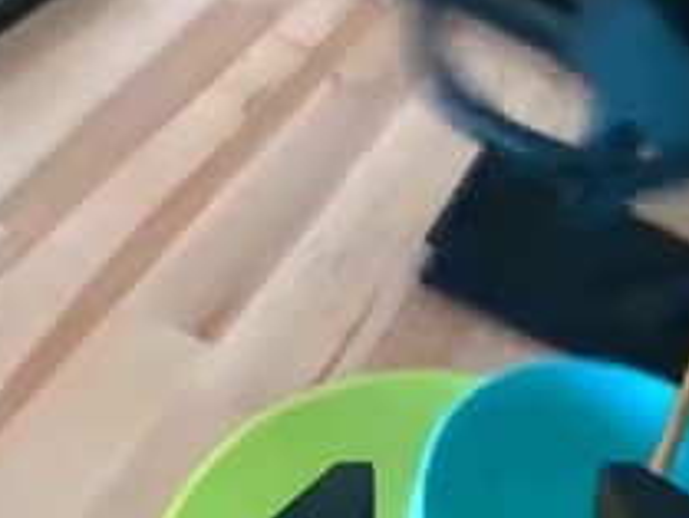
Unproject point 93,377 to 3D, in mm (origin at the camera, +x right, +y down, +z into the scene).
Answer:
(-98, 47, 425)

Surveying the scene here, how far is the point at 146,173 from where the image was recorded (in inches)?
20.26

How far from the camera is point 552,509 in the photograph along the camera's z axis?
1.163 ft

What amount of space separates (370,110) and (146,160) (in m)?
0.138

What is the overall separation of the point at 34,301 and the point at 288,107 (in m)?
0.194

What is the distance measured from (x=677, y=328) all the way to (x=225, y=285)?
0.223 metres

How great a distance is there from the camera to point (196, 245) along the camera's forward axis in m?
0.489

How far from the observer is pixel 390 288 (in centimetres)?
50.2

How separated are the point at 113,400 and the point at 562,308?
217mm

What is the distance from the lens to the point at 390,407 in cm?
42.9

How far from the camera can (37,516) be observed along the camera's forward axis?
376 mm

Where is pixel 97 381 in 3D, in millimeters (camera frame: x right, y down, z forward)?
(-97, 49, 424)

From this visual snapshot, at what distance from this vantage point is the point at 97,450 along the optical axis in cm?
40.1

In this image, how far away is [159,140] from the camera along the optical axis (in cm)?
53.5

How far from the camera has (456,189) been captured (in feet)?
1.814

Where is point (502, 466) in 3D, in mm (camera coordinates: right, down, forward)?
(52, 68, 341)

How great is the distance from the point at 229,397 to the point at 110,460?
56mm
